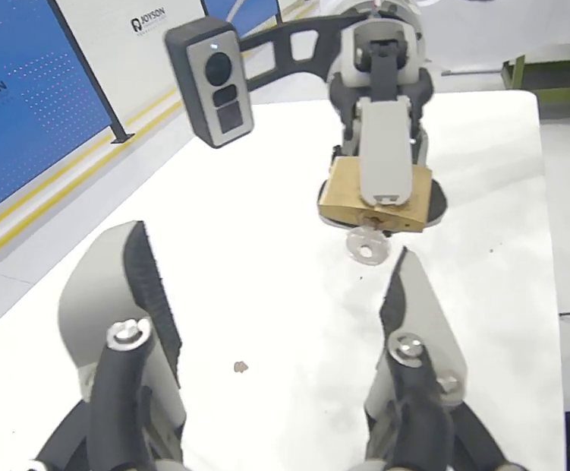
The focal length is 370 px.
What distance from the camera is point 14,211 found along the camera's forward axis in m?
2.095

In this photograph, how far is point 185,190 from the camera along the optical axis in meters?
0.584

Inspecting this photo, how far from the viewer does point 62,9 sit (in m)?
2.165

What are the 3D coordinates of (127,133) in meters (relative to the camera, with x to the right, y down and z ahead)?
(-1.150, -0.747, 2.668)

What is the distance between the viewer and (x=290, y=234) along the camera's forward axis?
0.444 m

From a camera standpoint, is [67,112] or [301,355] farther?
[67,112]

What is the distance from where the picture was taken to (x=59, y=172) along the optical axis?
2.339 m

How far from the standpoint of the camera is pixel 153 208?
56.3 centimetres

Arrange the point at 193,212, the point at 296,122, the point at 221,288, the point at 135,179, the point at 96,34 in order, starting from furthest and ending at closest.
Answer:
the point at 96,34 → the point at 135,179 → the point at 296,122 → the point at 193,212 → the point at 221,288

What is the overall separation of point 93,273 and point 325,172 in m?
0.458

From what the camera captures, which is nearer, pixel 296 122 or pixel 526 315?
pixel 526 315

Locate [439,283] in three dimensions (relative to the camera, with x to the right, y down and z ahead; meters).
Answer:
(0.145, 0.045, 0.339)

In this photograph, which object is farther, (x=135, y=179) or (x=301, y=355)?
(x=135, y=179)

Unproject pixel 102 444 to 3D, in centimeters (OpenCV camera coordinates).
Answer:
(-3.3, 3.8, 6.3)

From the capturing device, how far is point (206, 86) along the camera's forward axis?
0.208m

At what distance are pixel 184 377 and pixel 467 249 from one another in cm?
30.1

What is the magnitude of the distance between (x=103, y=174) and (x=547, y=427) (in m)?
2.548

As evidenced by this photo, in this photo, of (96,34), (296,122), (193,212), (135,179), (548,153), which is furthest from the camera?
(96,34)

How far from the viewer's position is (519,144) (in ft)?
1.565

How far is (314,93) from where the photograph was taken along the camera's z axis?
2.617 metres

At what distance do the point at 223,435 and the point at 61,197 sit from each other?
235.2 centimetres

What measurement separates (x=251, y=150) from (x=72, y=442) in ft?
1.958

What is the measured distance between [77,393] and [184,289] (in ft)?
0.476
